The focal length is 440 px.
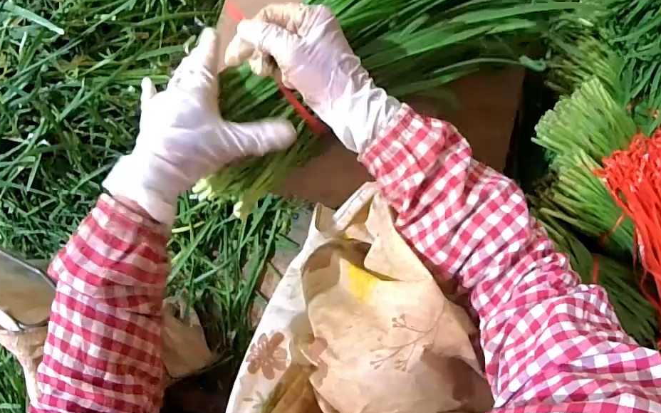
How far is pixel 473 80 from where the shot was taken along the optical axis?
0.53 metres

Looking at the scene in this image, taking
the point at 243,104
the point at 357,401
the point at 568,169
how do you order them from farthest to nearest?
the point at 568,169 → the point at 243,104 → the point at 357,401

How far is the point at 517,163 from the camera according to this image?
0.61 meters

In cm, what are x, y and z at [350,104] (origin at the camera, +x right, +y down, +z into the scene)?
(1.4, -7.2, 30.5)

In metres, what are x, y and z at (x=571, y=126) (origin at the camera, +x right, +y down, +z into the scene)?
(0.302, -0.096, 0.483)

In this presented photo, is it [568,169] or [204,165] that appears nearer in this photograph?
[204,165]

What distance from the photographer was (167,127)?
306 mm

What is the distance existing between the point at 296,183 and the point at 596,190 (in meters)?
0.37

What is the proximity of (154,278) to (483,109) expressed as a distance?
45.7 cm

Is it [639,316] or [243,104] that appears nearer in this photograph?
[243,104]

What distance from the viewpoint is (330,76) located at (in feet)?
0.98

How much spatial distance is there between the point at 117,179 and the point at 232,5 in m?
0.28

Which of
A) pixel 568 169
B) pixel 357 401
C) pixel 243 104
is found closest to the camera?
pixel 357 401

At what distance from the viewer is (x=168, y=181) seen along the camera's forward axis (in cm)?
29.1

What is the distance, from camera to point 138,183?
0.919 ft

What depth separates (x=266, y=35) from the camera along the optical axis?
0.29 metres

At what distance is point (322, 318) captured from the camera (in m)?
0.34

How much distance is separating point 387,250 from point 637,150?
0.36 meters

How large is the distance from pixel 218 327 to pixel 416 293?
1.861 ft

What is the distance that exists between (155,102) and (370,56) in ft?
0.64

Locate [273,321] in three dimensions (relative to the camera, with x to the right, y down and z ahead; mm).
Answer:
(-72, 140, 519)

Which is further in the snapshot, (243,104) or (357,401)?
(243,104)

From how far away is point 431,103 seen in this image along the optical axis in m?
0.46
